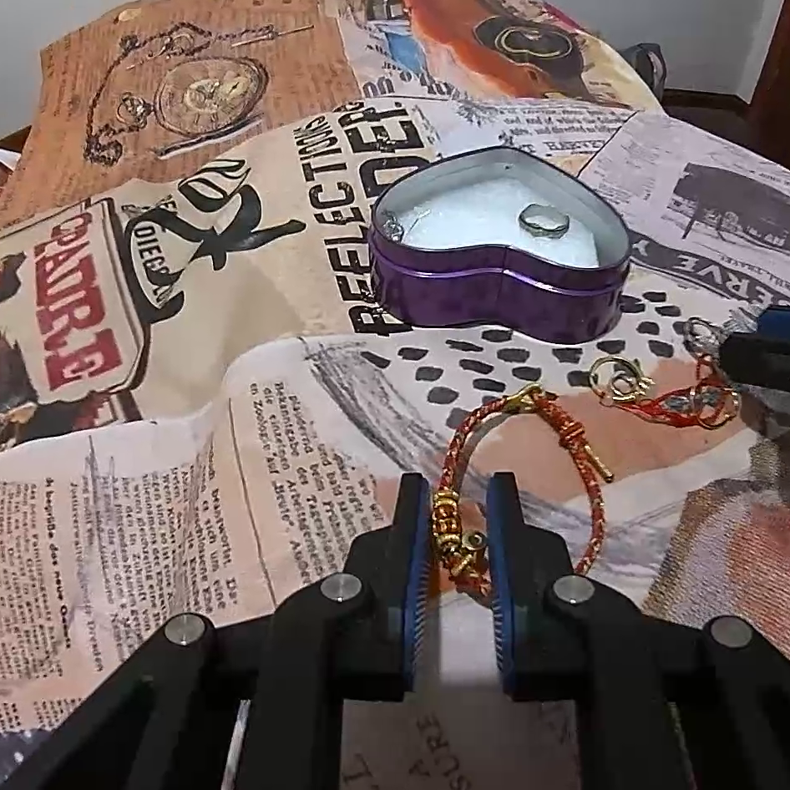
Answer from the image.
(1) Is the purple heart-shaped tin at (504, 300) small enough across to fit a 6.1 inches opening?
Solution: Yes.
